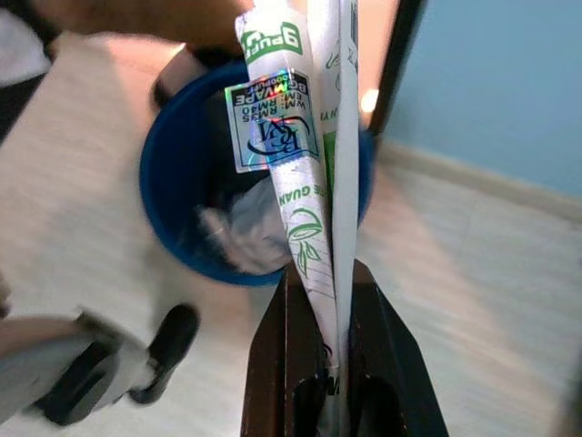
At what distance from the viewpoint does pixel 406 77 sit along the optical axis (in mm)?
535

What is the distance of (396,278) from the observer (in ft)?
2.238

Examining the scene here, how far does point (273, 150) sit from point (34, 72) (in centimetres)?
107.9

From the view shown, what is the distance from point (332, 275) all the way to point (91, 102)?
0.968 m

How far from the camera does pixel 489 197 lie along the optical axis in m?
0.715

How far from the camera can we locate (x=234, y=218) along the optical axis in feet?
2.169

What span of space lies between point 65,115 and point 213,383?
0.693 metres

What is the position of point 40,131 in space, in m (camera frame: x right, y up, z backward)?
(-0.587, 0.187, -0.860)

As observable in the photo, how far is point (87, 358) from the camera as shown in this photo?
34.8cm

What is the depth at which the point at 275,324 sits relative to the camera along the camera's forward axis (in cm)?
6.9

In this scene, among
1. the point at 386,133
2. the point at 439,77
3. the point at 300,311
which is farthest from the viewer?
the point at 386,133

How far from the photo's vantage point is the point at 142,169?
509 mm

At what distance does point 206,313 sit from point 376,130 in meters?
0.478

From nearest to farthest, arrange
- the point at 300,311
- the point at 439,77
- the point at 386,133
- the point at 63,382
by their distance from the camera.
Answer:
the point at 300,311 → the point at 63,382 → the point at 439,77 → the point at 386,133

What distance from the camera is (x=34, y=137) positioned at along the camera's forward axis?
0.857 m

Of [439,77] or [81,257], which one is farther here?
[81,257]

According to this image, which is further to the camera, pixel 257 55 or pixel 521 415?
pixel 521 415

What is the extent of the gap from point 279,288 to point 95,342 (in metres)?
0.365

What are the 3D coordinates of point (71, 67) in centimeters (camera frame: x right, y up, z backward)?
(-53.5, 35.0, -89.5)

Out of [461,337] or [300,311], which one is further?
[461,337]

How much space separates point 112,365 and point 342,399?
387 millimetres

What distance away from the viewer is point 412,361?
0.065 m

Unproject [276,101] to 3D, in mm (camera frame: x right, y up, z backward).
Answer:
(-3, 25, -85)
